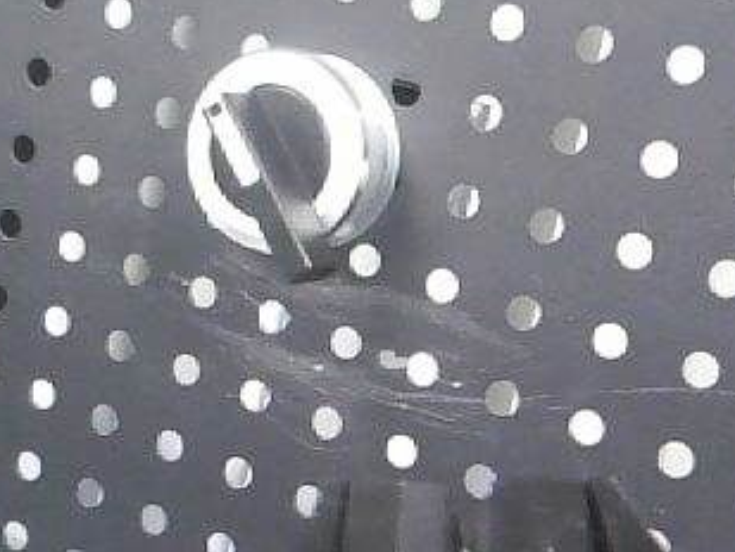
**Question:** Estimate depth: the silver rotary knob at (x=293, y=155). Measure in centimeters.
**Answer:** About 20.8 centimeters.

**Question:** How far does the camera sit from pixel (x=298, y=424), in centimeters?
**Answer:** That's 23.5 centimeters.

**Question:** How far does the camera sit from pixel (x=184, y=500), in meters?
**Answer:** That's 0.248 meters.

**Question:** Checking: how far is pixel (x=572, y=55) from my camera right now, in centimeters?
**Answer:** About 20.0 centimeters.

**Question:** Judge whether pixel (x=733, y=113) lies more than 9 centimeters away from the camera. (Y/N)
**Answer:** Y.

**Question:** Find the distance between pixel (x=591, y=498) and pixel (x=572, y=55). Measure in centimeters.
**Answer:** Just about 11.2 centimeters.

